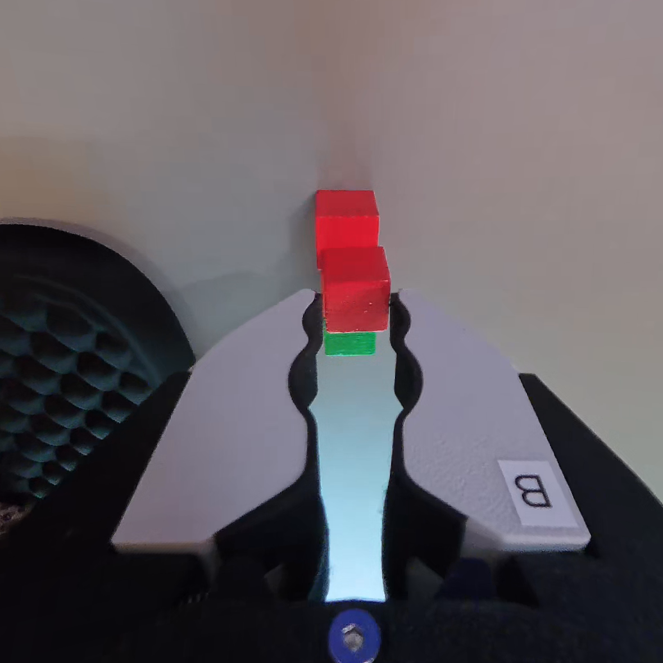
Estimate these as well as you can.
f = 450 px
Looking at this photo, is point [227, 332] farther from the camera than the red cube seen at [355, 300]? Answer yes or no. Yes.
In this picture, how far from the camera is point [55, 302]? Tell me briefly. 16.4 cm or so.
Depth to point [131, 264], please. Answer in a sentence. I'd say 17.4 cm.
Which is farther from the spot the photo was taken from, point [359, 240] or point [191, 567]? Tell me briefly. Looks like point [359, 240].
From this vantage point, how far off is point [255, 418]? Tell me briefly. About 8.5 cm.
Estimate how far from the lens point [486, 51] is. Tell me briefly. 12.9 cm.
